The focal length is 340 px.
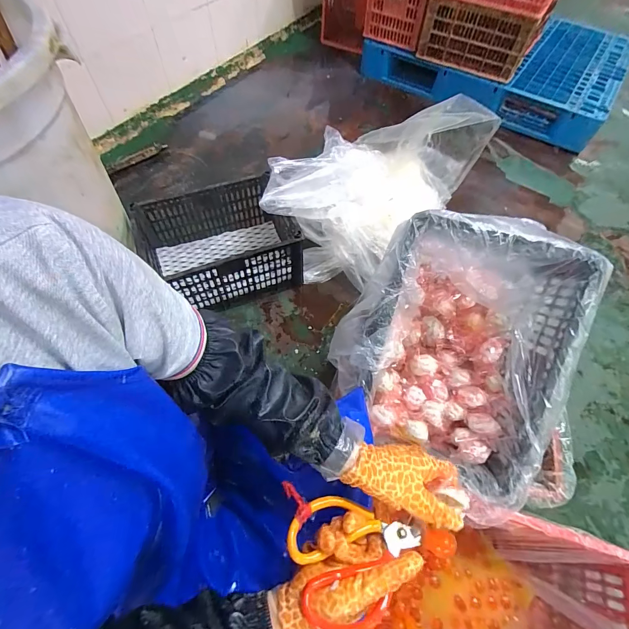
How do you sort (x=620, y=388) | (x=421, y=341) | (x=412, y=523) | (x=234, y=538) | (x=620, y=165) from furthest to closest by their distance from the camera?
(x=620, y=165) > (x=620, y=388) > (x=421, y=341) > (x=234, y=538) > (x=412, y=523)

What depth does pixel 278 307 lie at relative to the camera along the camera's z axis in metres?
1.095

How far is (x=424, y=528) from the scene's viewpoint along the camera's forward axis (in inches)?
14.94

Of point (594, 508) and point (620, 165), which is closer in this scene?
point (594, 508)

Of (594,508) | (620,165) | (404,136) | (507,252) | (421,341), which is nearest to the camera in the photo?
(507,252)

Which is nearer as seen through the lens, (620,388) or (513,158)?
(620,388)

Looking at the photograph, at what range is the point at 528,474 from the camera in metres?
0.568

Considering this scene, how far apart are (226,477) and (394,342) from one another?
359 millimetres

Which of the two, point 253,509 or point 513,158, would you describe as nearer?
point 253,509

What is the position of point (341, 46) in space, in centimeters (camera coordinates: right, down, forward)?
(15.8, -155.1, 195.1)

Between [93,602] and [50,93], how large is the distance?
0.765 meters

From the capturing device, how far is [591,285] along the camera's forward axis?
53.0 centimetres

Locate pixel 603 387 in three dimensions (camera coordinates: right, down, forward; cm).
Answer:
(85.5, 21.5, 99.8)

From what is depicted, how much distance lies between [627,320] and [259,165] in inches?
57.60

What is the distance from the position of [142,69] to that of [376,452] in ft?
5.190

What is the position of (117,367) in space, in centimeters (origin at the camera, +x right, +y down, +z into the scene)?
(-14.3, 3.9, 24.5)

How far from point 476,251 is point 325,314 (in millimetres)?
574

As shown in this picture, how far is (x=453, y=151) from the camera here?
1212 millimetres

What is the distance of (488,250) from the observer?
575mm

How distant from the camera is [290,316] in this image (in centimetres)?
108.8

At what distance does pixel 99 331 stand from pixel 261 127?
5.246 feet

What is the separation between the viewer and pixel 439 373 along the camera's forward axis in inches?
27.99

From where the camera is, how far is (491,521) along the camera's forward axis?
0.611 metres
